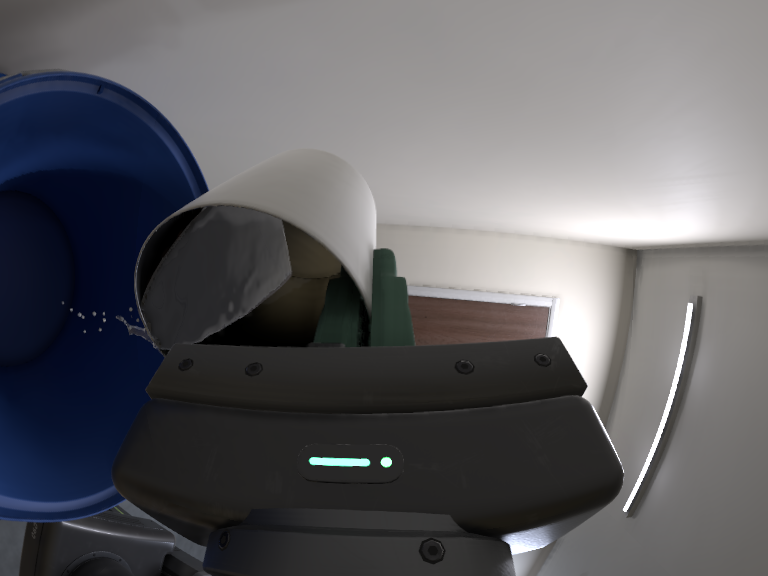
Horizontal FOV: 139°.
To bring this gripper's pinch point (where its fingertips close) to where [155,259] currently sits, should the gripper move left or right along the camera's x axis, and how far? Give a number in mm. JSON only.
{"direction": "left", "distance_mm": 94}

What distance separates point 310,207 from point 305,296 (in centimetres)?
13.2

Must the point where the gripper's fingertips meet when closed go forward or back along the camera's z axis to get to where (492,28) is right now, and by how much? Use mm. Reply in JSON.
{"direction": "forward", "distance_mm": 29}

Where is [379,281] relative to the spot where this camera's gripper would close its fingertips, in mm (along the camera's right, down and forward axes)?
(5, 9, -33)

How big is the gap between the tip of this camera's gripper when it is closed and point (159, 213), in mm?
221

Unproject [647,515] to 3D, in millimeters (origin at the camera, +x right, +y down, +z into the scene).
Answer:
(1363, 1176, 923)

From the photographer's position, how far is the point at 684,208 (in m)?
0.533

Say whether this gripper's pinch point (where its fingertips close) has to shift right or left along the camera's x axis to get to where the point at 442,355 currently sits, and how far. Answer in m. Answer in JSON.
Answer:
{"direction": "right", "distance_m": 0.021}

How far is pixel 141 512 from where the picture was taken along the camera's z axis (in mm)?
1016

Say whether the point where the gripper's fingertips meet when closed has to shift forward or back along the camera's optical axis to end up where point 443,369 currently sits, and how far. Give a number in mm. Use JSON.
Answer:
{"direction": "back", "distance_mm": 93}

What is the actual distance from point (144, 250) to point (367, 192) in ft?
0.460

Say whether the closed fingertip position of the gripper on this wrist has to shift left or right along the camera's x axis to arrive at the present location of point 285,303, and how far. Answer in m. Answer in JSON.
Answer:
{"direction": "left", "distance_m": 0.064}

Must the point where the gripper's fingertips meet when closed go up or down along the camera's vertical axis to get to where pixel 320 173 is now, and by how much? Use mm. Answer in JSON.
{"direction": "up", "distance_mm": 46}

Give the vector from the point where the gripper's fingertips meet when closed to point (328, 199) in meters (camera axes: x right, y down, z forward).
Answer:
(-0.016, -0.026, -0.035)

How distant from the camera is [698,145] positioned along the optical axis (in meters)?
0.253

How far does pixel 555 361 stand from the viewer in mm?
70

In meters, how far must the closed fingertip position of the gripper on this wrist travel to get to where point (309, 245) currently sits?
0.094

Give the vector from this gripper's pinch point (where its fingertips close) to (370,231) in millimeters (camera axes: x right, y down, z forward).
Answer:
(0, -18, -1)

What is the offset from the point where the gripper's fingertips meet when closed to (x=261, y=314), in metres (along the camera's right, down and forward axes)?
(-0.075, 0.029, 0.039)

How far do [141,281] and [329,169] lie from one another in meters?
0.112
